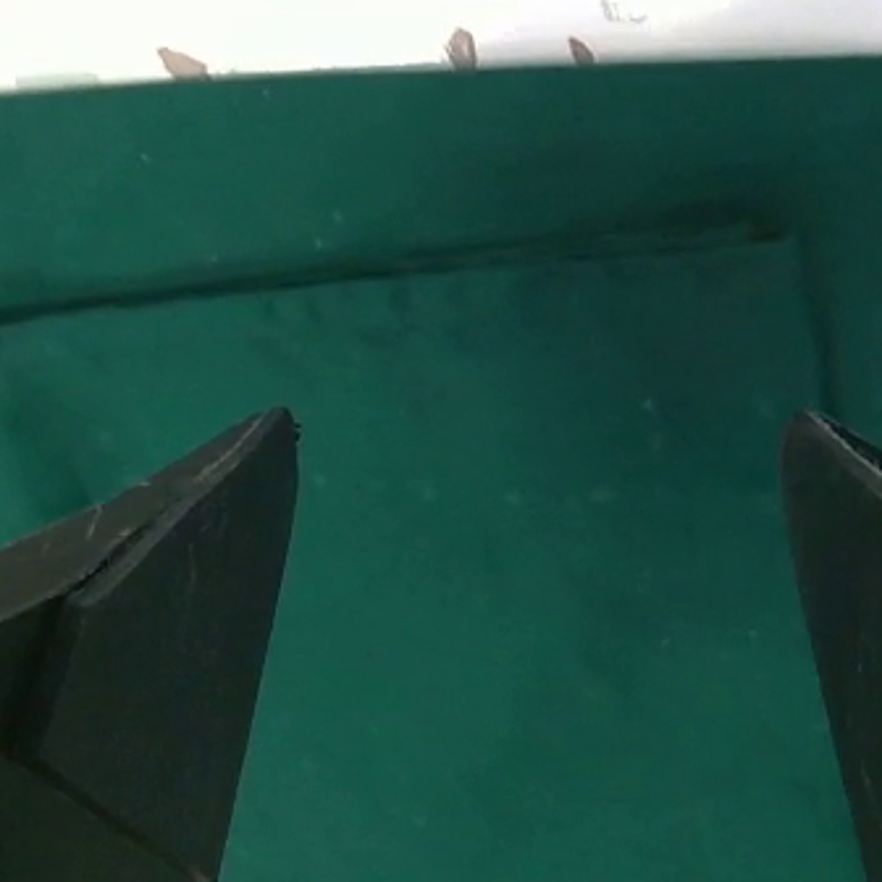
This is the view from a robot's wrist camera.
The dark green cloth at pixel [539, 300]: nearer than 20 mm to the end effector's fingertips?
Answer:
no
